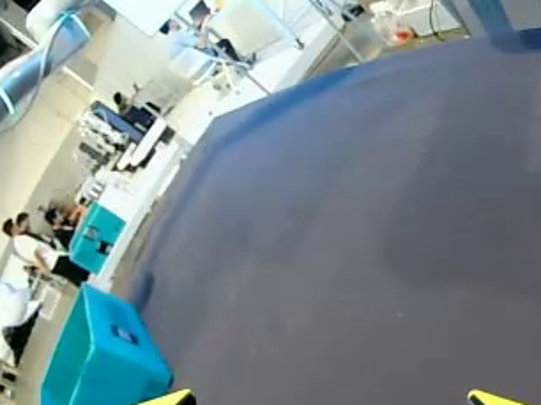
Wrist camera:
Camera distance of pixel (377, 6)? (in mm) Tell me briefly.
In camera coordinates, pixel (377, 6) has a depth of 2422 mm.
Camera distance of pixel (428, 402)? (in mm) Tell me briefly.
In camera coordinates, pixel (428, 402) has a depth of 237 mm.
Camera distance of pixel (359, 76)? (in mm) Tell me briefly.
In camera coordinates, pixel (359, 76) has a depth of 648 mm.
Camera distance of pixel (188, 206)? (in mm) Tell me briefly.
In camera coordinates, pixel (188, 206) has a depth of 921 mm.
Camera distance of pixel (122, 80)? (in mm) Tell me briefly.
In camera coordinates, pixel (122, 80) has a depth of 5574 mm.
